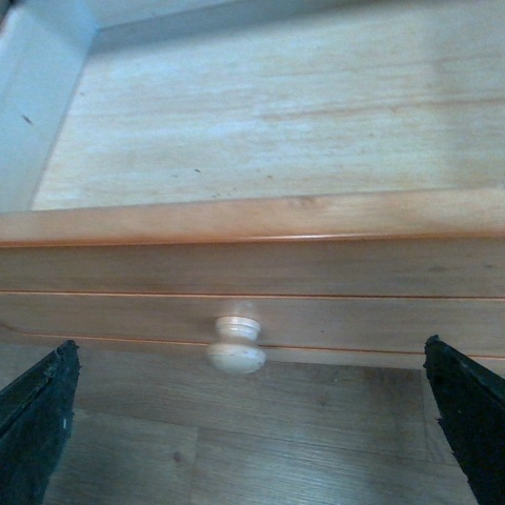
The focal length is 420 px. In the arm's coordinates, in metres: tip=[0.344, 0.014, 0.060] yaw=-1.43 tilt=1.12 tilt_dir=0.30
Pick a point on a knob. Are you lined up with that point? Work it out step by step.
Knob: at (237, 345)
Going straight down, the gripper lands at: (336, 482)
Gap right in the image ≈ -0.016 m
Gap up in the image ≈ 0.024 m
Image right, in the arm's axes = (cos(yaw), sin(yaw)) = (cos(-1.43), sin(-1.43)) = (0.140, -0.990)
Image up, in the arm's axes = (-sin(yaw), cos(yaw)) = (0.990, 0.140)
Move = gap right × image right + gap up × image up = -0.016 × (0.140, -0.990) + 0.024 × (0.990, 0.140) = (0.022, 0.019) m
Target = tip + move = (0.344, 0.014) + (0.022, 0.019) = (0.366, 0.033) m
Distance to move = √(0.022² + 0.019²) = 0.029 m
Lined up (within 0.02 m)? 0.029 ≥ 0.02, so no
